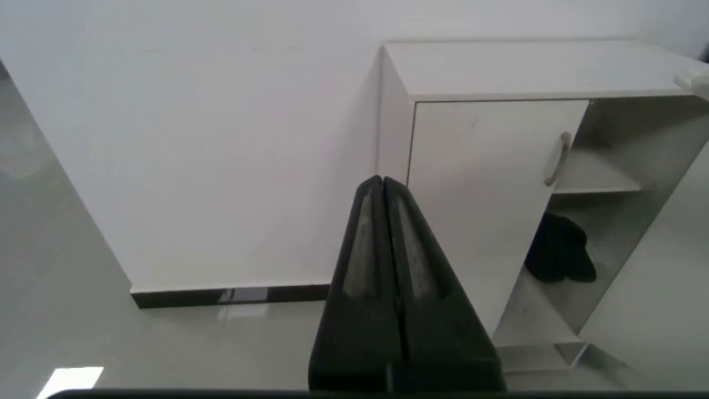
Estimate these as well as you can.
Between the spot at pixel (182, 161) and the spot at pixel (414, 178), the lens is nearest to the spot at pixel (414, 178).
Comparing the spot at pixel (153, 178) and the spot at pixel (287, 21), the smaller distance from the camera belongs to the spot at pixel (287, 21).
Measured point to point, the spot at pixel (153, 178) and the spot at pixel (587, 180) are 36.8 inches apart.
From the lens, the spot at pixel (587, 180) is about 27.2 inches away.
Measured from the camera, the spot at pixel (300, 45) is 27.3 inches away.
